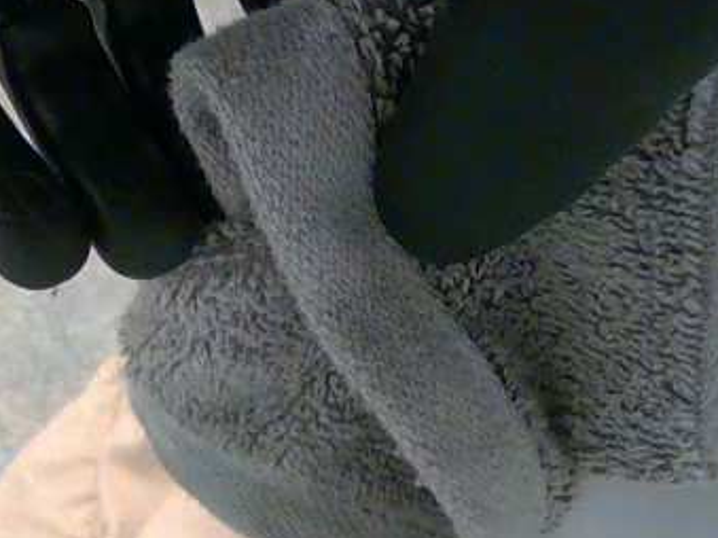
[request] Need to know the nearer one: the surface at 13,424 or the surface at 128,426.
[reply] The surface at 128,426.
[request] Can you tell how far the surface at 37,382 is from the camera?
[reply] Approximately 575 mm.
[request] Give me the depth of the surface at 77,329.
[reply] Approximately 583 mm.
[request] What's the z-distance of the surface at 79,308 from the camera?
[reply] Approximately 582 mm.
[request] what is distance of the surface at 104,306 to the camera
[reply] Approximately 590 mm.
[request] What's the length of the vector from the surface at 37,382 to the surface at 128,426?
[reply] Approximately 265 mm.
